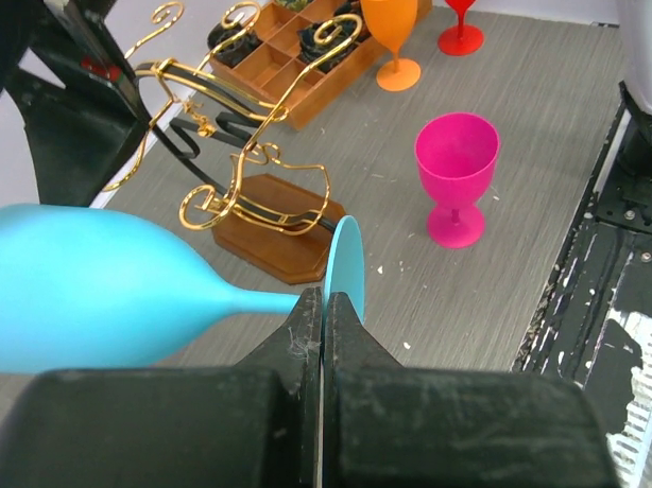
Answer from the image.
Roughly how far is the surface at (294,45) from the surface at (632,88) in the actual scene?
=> They're about 57.2 centimetres apart.
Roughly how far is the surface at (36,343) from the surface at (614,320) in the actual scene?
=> They're about 52.4 centimetres apart.
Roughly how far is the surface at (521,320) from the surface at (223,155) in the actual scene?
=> They're about 53.4 centimetres apart.
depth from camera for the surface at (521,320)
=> 48.2 centimetres, roughly.
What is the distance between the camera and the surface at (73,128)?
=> I'd estimate 24.3 centimetres.
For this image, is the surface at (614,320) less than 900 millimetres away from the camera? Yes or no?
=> yes
